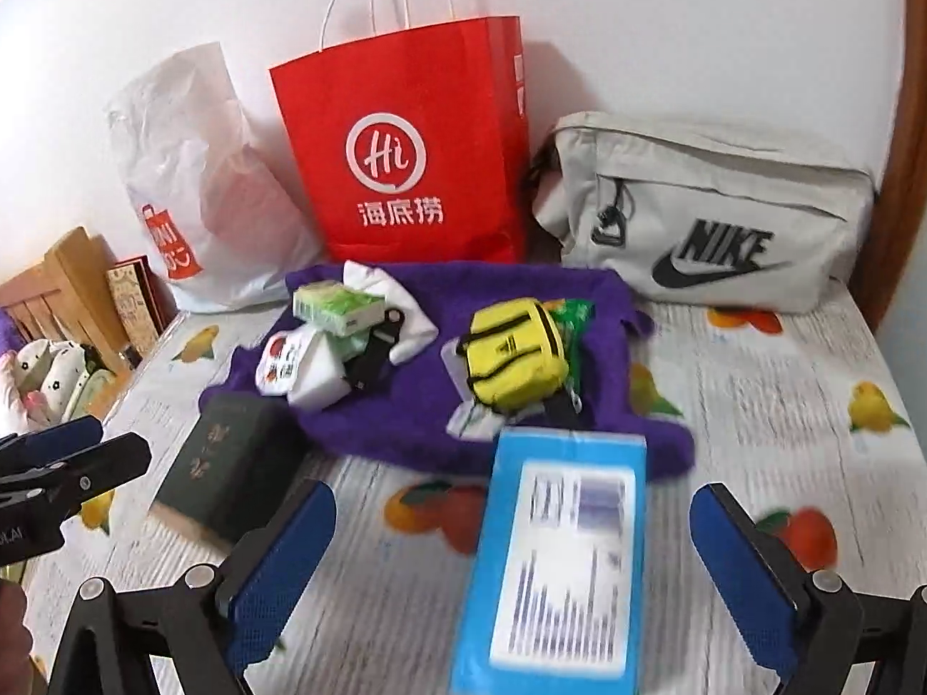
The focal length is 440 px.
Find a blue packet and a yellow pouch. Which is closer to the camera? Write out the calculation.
Blue packet: at (554, 605), depth ≈ 18.7 cm
Yellow pouch: at (510, 347), depth ≈ 34.5 cm
Depths: 18.7 < 34.5
Answer: blue packet
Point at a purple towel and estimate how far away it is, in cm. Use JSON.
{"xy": [391, 428], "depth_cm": 29.5}
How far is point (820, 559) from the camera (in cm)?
22.7
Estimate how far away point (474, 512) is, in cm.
28.7
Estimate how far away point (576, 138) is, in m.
0.363
